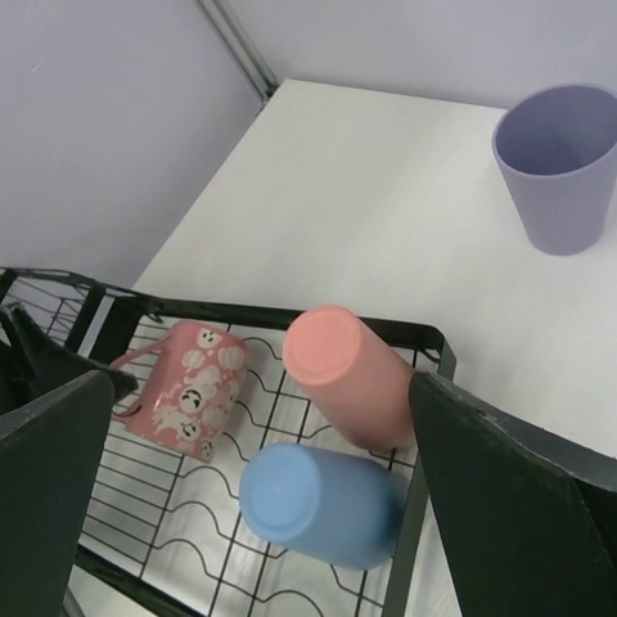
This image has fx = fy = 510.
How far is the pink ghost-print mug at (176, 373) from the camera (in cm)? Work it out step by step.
Physical size ~ 11.2 cm
Opposite edges: (150, 440), (197, 323)
Size in pixels = sqrt((197 - 150)**2 + (440 - 323)**2) = 126 px
Depth = focal length * physical size / size in pixels = 510 * 11.2 / 126 = 45.3 cm
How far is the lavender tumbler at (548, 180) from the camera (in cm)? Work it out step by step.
Physical size ~ 13.0 cm
Opposite edges: (533, 243), (573, 84)
Size in pixels = sqrt((573 - 533)**2 + (243 - 84)**2) = 164 px
Depth = focal length * physical size / size in pixels = 510 * 13.0 / 164 = 40.4 cm
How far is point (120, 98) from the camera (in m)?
0.669
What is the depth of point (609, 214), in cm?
44.3
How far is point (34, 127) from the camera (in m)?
0.614
